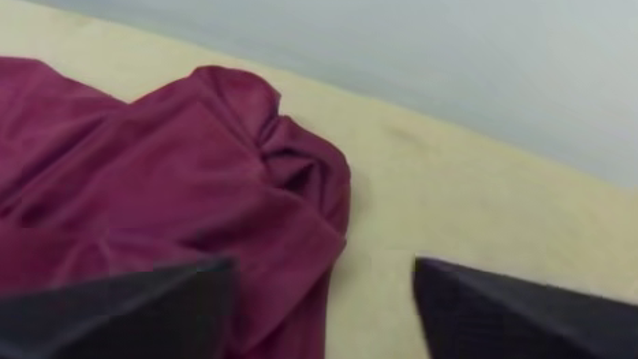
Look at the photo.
Report the point-to-point distance between the surface at (366,122) and the surface at (579,238). I need it in millimeters. Roughly is fine. Reply in plain English.
=> 187 mm or so.
Report the point-to-point distance between the surface at (399,165) and the surface at (396,238). I need it in millimeters. Roughly is fine. Reply in plain English.
=> 69 mm or so.
Report the point-to-point distance between the surface at (620,47) and the surface at (491,22). I need it in millimeters. Roughly is fine. Reply in plain English.
=> 155 mm or so.
From this vantage point, how far off is the surface at (579,238), in millimeters? Roughly is fine. Reply in plain English.
=> Close to 314 mm.
